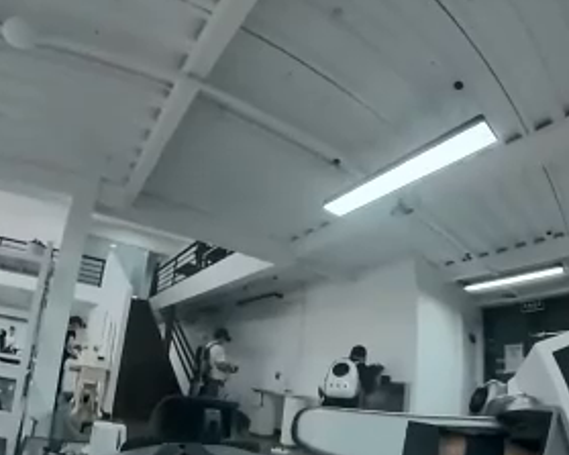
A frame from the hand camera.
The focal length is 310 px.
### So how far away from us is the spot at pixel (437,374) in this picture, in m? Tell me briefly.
Somewhere near 3.6 m.

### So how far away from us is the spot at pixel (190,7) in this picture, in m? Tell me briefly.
Somewhere near 1.4 m.

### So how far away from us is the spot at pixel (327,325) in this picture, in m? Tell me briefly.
Somewhere near 4.3 m.

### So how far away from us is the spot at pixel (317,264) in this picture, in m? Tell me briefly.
Somewhere near 4.1 m.

